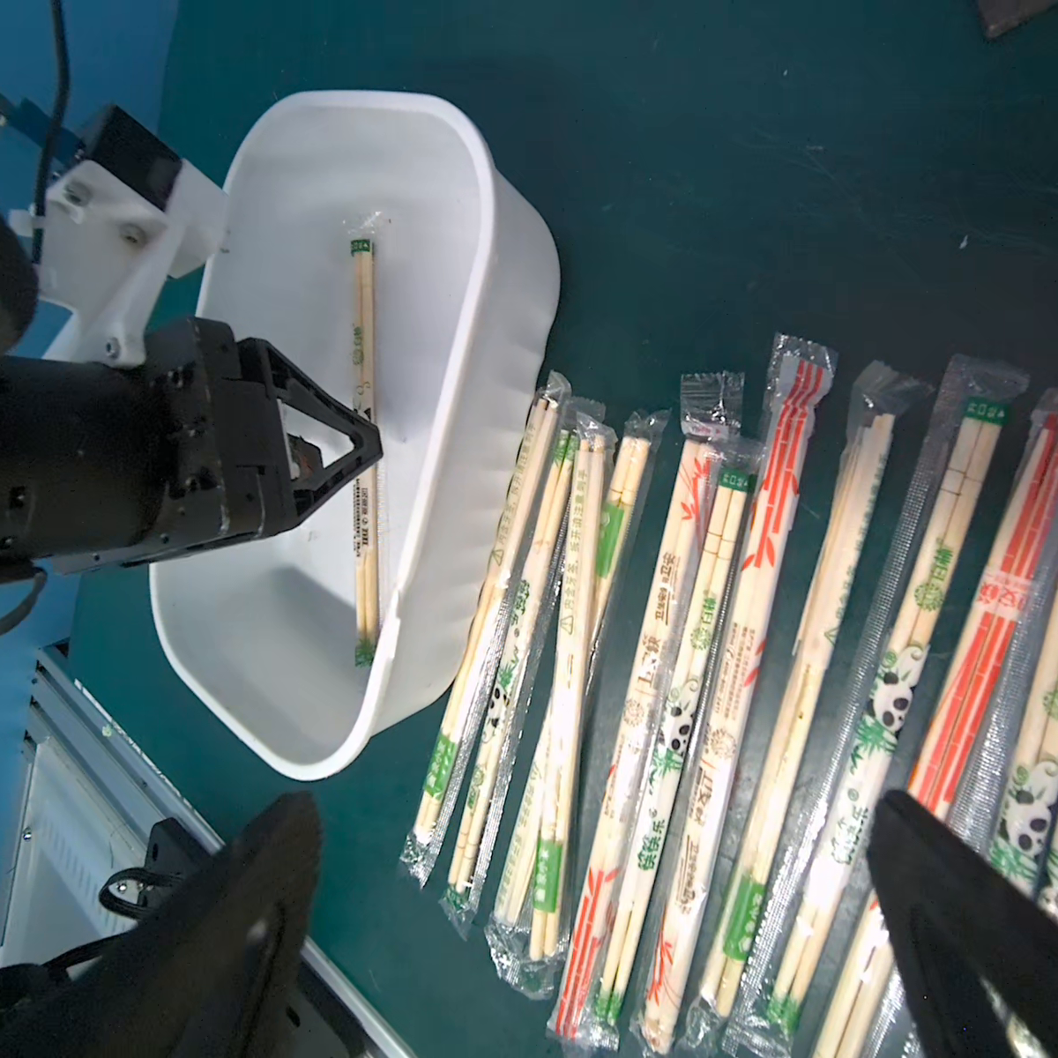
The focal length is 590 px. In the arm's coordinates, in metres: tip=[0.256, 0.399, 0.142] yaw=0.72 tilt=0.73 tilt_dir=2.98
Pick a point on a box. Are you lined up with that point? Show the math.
Box: pixel (495, 365)
Going straight down, the gripper lands at: (767, 688)
Gap right in the picture ≈ -0.084 m
Gap up in the picture ≈ 0.106 m
Picture right, in the arm's axes = (cos(yaw), sin(yaw)) = (cos(0.72), sin(0.72)) = (0.752, 0.659)
Picture up, in the arm's axes = (-sin(yaw), cos(yaw)) = (-0.659, 0.752)
Move = gap right × picture right + gap up × picture up = -0.084 × (0.752, 0.659) + 0.106 × (-0.659, 0.752) = (-0.133, 0.024) m
Target = tip + move = (0.256, 0.399) + (-0.133, 0.024) = (0.123, 0.423) m
Length of the move = √((-0.133)² + 0.024²) = 0.135 m
Lined up (within 0.02 m)? 0.135 ≥ 0.02, so no
